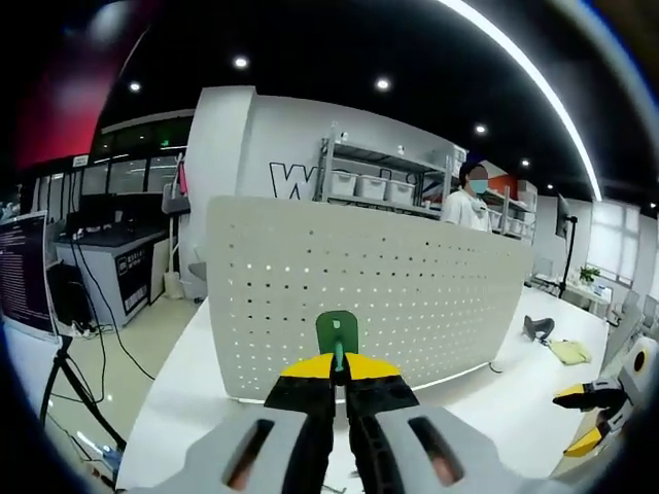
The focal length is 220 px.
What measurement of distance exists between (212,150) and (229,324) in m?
2.422

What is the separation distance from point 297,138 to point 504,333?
9.036ft

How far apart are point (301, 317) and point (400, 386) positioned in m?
0.250

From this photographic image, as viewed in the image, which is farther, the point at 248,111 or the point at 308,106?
the point at 308,106

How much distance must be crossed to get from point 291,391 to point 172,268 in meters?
2.704

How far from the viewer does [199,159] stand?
1.944 m

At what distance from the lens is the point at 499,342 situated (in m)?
0.460

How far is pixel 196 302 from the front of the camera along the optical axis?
79.94 inches

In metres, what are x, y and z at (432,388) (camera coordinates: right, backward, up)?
(0.231, -0.403, -0.322)

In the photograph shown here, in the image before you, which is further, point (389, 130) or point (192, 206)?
point (389, 130)

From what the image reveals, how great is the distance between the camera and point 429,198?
9.649 feet

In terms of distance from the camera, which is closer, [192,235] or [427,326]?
[427,326]

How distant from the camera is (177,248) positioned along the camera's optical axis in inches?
81.85

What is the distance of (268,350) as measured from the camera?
0.304 meters

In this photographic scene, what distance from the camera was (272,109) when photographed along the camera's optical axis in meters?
2.268

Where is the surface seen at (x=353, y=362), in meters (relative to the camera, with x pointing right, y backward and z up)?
(0.009, -0.092, -0.052)

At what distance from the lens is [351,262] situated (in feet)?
0.980

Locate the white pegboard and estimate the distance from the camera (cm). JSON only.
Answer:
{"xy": [360, 298], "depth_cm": 31.5}
